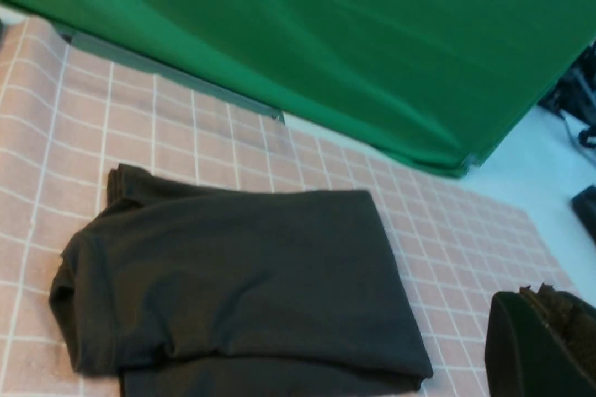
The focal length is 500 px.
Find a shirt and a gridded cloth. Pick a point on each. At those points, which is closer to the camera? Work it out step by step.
Shirt: at (235, 275), depth ≈ 45.5 cm
Gridded cloth: at (207, 149), depth ≈ 56.8 cm
Depths: 45.5 < 56.8
Closer: shirt
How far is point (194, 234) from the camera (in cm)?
46.2
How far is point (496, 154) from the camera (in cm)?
115.0
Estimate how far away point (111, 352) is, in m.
0.36
